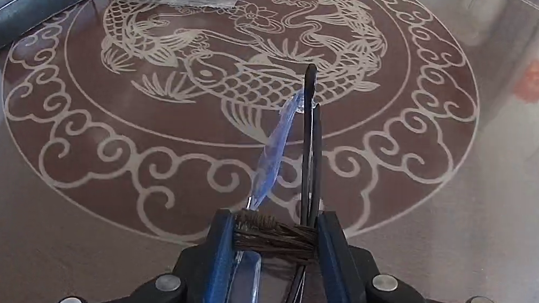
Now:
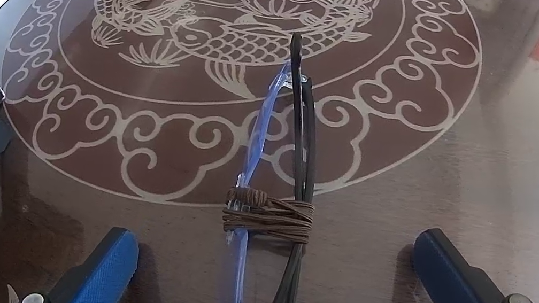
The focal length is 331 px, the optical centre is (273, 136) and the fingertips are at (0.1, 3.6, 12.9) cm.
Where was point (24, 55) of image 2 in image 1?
[27, 68]
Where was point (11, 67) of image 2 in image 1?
[13, 80]
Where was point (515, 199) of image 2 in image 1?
[503, 245]
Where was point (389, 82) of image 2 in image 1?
[395, 134]
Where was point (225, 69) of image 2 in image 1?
[242, 111]
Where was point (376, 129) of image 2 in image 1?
[384, 180]
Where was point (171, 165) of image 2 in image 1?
[189, 206]
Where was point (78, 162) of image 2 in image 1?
[90, 193]
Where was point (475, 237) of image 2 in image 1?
[469, 281]
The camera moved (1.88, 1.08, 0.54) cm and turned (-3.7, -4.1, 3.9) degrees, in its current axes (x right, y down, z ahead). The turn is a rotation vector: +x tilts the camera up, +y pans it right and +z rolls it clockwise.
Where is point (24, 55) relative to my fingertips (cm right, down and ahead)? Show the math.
Match in image 1: (27, 68)
Lens distortion: too large to triangulate
Depth ≈ 18.1 cm
Right of the camera ≈ -17.8 cm
Down from the camera ≈ -5.8 cm
Offset = (right, down, depth) - fingertips = (-17.8, -5.8, 18.1) - (0.1, 3.6, 12.9) = (-17.9, -9.4, 5.2) cm
Would closing now pinch that exact spot? no
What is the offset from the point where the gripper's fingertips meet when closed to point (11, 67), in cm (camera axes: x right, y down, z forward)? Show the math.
Match in image 1: (13, 80)
Lens distortion: too large to triangulate
Depth ≈ 17.5 cm
Right of the camera ≈ -18.5 cm
Down from the camera ≈ -4.9 cm
Offset = (right, down, depth) - fingertips = (-18.5, -4.9, 17.5) - (0.1, 3.6, 12.9) = (-18.6, -8.5, 4.6) cm
Would closing now pinch that exact spot? no
